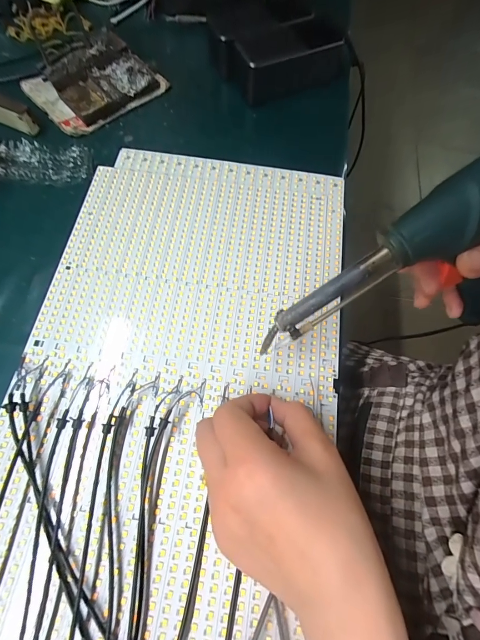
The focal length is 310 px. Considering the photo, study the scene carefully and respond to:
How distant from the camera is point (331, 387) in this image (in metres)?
0.25

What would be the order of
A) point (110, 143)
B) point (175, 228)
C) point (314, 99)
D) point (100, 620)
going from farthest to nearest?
point (314, 99) > point (110, 143) > point (175, 228) > point (100, 620)

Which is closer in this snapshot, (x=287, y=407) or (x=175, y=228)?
(x=287, y=407)

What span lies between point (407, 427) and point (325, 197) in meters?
0.23

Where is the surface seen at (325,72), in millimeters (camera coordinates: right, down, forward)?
(109, -316, 398)

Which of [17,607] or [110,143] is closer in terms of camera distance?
[17,607]

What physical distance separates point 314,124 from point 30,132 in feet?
1.26

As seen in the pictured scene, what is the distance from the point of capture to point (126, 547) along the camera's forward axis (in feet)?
0.67

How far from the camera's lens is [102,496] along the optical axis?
214 millimetres

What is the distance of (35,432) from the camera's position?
22.6 centimetres

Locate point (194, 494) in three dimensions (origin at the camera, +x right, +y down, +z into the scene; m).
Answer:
(-0.032, 0.121, 0.216)

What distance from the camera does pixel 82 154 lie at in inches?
14.30

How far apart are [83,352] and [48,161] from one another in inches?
9.79

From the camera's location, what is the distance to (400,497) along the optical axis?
0.848 feet

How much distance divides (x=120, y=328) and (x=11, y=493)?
0.434ft

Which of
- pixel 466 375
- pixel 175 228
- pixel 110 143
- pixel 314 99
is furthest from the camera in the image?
pixel 314 99

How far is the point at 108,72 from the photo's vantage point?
0.40 metres

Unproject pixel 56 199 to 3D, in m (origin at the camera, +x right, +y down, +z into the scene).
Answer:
(-0.201, -0.133, 0.342)

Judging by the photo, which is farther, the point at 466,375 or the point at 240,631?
the point at 466,375

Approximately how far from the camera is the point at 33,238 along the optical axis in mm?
324

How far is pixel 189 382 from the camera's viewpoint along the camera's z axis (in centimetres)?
24.3

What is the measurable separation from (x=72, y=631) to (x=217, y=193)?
1.130 ft

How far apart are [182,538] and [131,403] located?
0.10m
